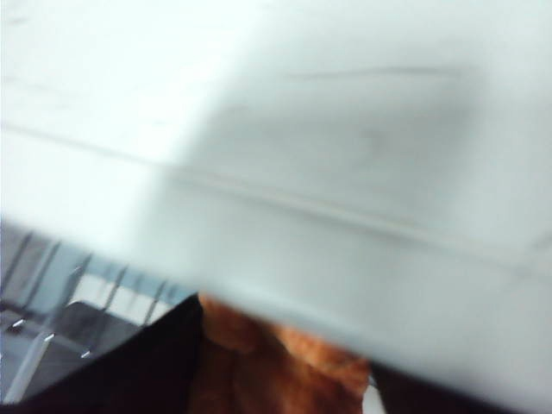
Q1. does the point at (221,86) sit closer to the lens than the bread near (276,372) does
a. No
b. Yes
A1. a. No

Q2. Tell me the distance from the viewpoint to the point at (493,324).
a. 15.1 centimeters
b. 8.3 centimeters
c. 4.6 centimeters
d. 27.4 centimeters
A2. b. 8.3 centimeters

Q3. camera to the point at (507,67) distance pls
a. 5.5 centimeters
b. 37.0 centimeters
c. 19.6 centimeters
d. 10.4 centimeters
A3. d. 10.4 centimeters

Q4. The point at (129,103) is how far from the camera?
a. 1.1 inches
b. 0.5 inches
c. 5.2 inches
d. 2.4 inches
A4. c. 5.2 inches

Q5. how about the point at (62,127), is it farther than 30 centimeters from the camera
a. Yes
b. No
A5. b. No

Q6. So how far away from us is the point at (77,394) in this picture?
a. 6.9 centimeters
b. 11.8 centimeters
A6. a. 6.9 centimeters

